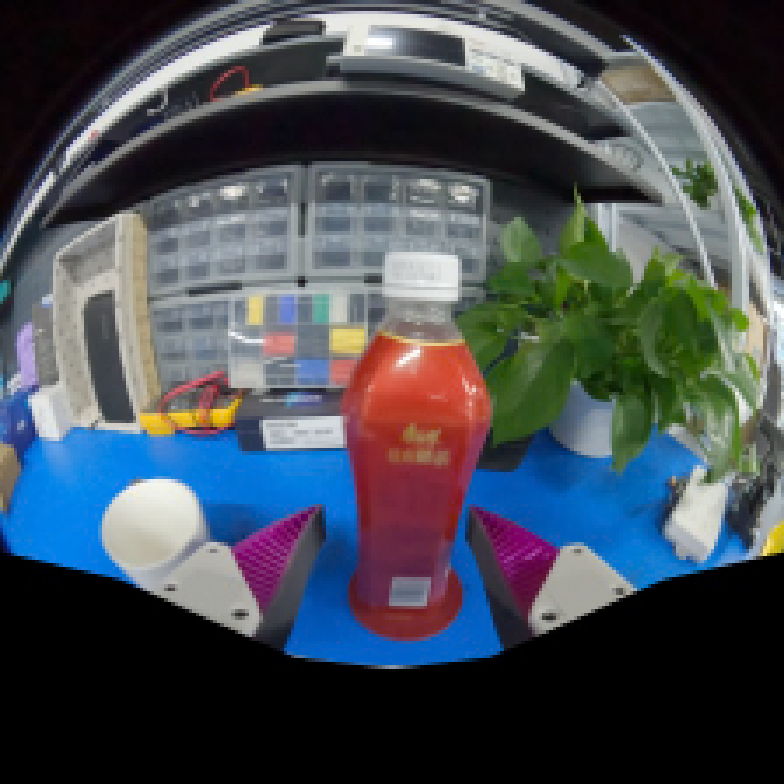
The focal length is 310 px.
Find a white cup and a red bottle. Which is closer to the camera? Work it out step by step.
White cup: at (152, 530), depth ≈ 16.1 cm
Red bottle: at (418, 467), depth ≈ 11.7 cm
Depths: 11.7 < 16.1
Answer: red bottle
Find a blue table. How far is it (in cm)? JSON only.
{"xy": [596, 509], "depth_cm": 26.3}
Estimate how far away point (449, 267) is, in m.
0.108
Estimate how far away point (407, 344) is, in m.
0.111
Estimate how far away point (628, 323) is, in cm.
23.3
